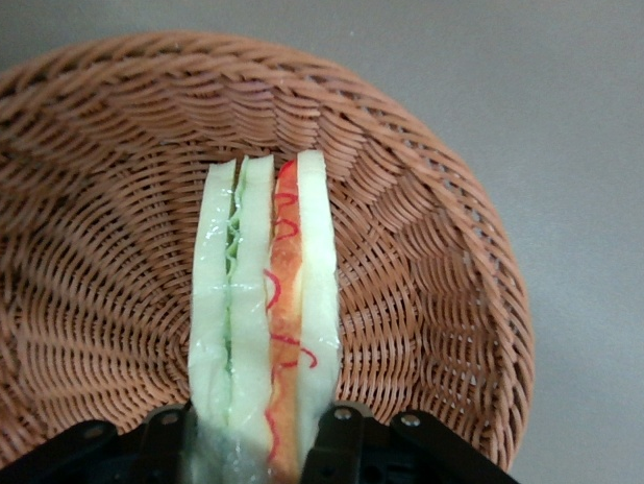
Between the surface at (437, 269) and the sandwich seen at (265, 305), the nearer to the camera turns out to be the sandwich seen at (265, 305).
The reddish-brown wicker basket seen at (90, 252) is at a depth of 7.9 inches.
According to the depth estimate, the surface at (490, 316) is 6.9 inches from the camera.
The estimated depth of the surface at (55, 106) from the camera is 6.1 inches.
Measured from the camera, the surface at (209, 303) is 5.3 inches away.
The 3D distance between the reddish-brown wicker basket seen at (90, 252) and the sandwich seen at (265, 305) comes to 4.7 inches.
